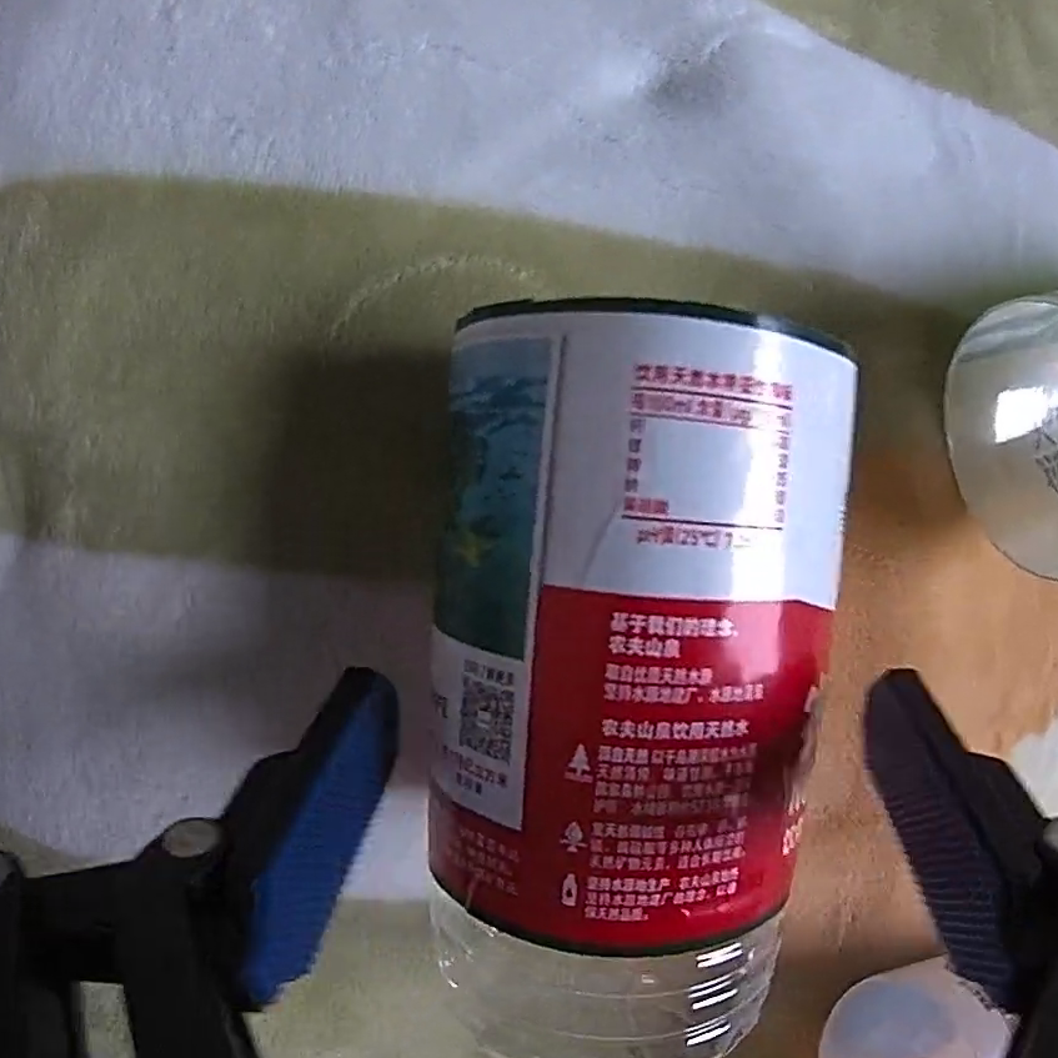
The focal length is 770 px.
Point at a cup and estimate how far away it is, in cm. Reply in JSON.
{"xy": [660, 608], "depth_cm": 9.5}
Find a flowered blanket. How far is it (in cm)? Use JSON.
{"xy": [497, 46], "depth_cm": 13.8}
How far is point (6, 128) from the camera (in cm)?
10.8
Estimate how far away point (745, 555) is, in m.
0.097
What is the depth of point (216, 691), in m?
0.124
